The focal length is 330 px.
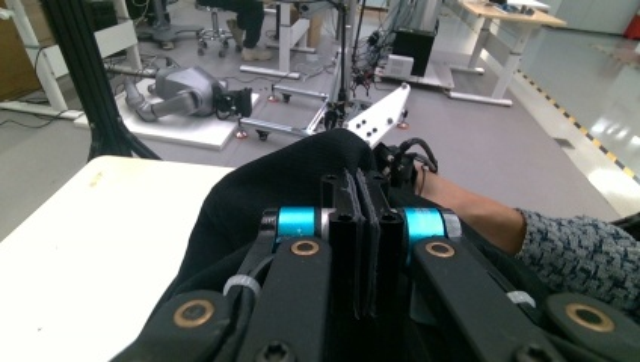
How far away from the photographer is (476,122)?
244.5 centimetres

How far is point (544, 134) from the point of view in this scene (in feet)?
7.88

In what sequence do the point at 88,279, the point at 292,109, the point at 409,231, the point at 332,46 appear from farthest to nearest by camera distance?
the point at 332,46
the point at 292,109
the point at 88,279
the point at 409,231

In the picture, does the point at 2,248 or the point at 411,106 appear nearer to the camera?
the point at 2,248

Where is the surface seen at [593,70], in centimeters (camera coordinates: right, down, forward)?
(320.6, -130.0, 380.6)

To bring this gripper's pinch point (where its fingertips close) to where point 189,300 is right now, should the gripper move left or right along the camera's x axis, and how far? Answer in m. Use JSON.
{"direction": "left", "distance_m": 0.033}

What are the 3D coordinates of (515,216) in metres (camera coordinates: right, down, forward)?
(0.220, 0.040, 0.367)

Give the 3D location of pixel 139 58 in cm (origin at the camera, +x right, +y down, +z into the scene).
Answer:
(-140.3, -95.6, 252.5)

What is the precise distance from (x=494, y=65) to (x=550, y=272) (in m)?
3.51

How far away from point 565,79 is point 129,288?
4.34 m

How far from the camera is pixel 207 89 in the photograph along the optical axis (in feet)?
6.13

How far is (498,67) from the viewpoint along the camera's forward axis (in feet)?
10.44

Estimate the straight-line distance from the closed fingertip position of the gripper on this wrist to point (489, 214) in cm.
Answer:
30.7

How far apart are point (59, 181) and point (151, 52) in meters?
1.84

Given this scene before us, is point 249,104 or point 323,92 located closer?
point 249,104

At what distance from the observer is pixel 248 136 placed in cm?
191.4

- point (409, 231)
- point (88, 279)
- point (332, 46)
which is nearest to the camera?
point (409, 231)

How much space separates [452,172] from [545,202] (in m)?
0.50

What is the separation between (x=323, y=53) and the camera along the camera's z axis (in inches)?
126.70

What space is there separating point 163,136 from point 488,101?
2.51 meters

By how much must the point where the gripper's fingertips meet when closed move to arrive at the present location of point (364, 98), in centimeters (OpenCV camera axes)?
(32.0, -62.1, 232.9)

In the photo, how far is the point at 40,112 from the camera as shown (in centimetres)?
185.7

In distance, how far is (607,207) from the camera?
5.745 ft

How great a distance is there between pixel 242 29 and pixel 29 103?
5.685 ft

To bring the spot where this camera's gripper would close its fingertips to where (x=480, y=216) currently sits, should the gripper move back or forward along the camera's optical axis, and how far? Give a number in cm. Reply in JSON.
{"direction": "forward", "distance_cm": 24.7}

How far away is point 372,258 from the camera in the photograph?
0.270ft

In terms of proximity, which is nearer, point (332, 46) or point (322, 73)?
point (322, 73)
